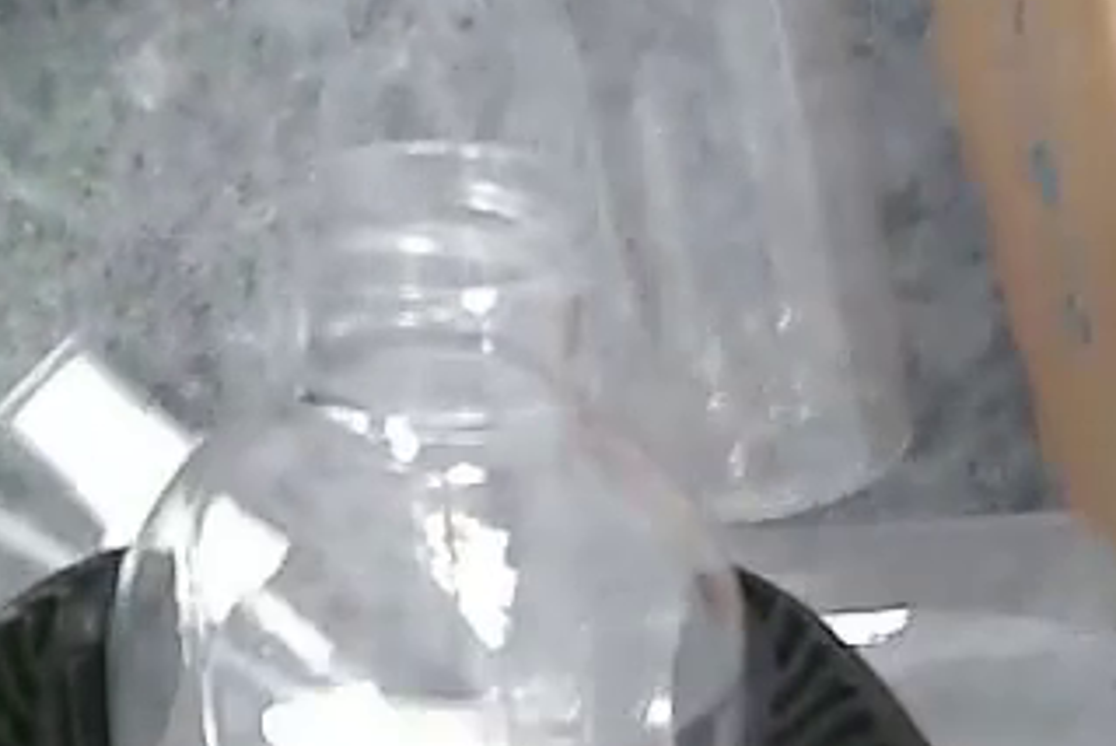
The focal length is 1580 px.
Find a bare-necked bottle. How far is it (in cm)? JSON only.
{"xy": [407, 646], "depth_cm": 12.5}
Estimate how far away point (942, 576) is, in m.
0.27
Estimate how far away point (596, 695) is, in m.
0.12
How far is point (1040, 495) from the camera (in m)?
0.27
